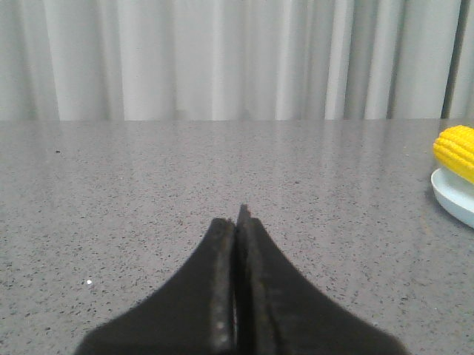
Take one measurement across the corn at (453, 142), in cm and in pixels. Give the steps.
Real size ~ 5.1 cm
Edge pixels: (453, 126), (453, 171)
Size in pixels = 171 - 126 = 45 px
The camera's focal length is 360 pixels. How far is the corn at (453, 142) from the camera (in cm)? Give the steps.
Distance = focal length * real size / size in pixels = 360 * 5.1 / 45 = 40.8 cm
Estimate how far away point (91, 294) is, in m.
0.247
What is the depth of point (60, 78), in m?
0.699
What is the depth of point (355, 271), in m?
0.269
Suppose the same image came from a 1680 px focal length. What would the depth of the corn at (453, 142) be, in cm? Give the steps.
Distance = focal length * real size / size in pixels = 1680 * 5.1 / 45 = 190.4 cm
